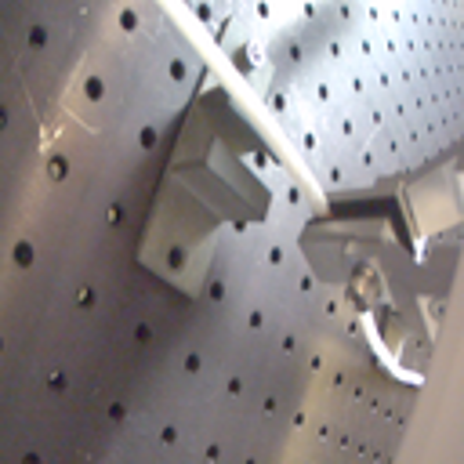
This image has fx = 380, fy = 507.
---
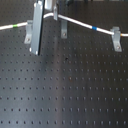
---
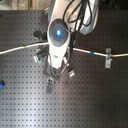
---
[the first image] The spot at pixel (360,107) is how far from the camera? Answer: ~21.7 centimetres
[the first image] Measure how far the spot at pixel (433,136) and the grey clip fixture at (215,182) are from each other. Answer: ~23.5 centimetres
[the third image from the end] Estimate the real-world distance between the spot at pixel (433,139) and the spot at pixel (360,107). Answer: ~11.0 centimetres
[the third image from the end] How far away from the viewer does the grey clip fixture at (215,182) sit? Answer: ~12.9 centimetres
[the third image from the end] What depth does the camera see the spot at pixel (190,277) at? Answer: ~14.5 centimetres
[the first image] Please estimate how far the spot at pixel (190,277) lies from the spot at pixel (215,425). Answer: ~5.4 centimetres
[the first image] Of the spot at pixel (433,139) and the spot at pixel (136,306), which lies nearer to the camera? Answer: The spot at pixel (136,306)
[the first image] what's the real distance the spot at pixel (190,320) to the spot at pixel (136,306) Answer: ~2.4 centimetres
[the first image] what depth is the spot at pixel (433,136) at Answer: ~28.3 centimetres
